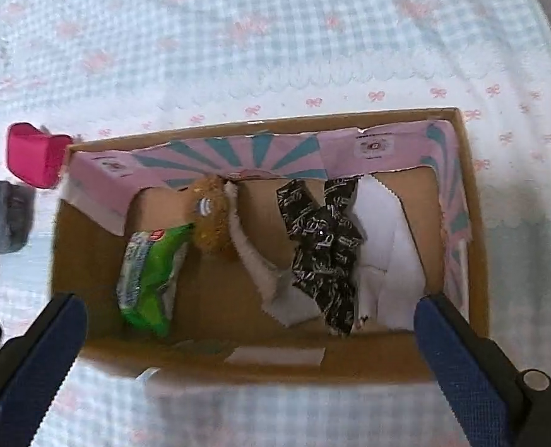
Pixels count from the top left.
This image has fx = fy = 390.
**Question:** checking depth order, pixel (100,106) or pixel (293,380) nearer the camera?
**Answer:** Pixel (293,380).

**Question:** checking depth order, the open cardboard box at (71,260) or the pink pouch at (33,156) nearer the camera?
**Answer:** The open cardboard box.

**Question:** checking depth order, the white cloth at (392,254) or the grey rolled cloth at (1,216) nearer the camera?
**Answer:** The white cloth.

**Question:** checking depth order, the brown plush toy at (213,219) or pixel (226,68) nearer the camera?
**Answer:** The brown plush toy at (213,219).

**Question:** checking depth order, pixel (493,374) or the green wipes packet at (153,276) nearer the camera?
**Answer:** Pixel (493,374).

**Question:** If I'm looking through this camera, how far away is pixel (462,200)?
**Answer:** 20.5 cm.

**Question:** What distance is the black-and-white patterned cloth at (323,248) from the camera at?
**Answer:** 28.3 cm.

